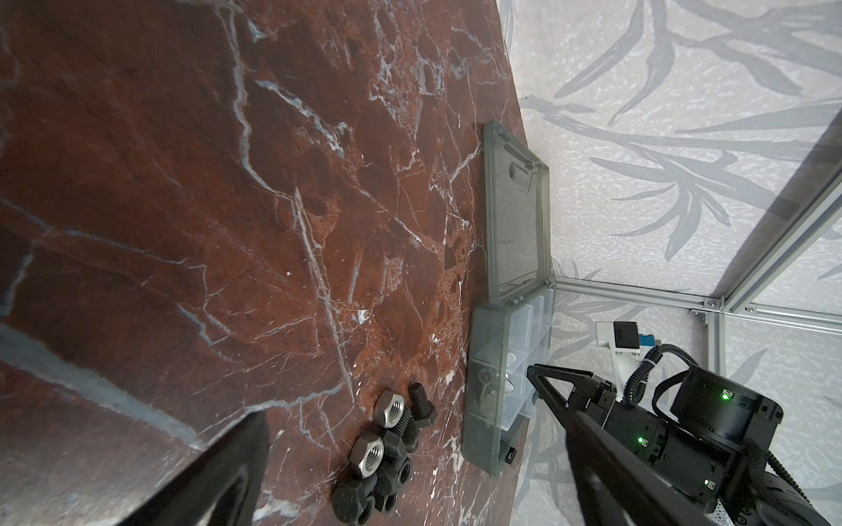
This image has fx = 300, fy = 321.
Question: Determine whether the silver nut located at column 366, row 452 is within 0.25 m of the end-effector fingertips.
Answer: Yes

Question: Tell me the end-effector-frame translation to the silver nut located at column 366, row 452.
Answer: Left: 0.037 m, then down: 0.120 m, then forward: 0.070 m

